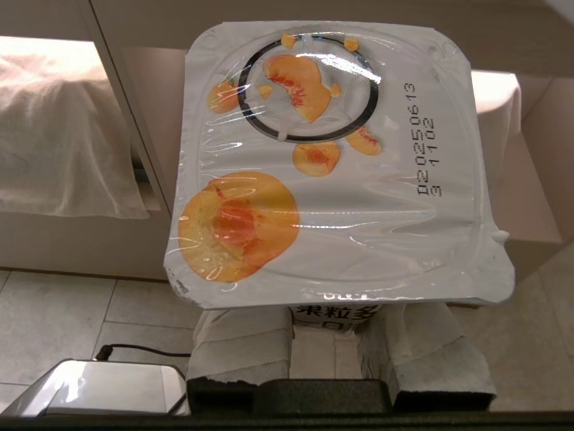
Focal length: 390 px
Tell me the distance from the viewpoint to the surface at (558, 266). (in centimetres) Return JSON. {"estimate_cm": 126.6}
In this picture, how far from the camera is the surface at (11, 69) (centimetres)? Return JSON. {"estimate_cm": 75.7}
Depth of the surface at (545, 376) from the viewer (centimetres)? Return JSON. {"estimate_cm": 108.1}
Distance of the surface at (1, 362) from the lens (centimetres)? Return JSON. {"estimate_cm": 103.0}
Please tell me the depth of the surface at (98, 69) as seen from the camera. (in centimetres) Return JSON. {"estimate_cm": 72.5}
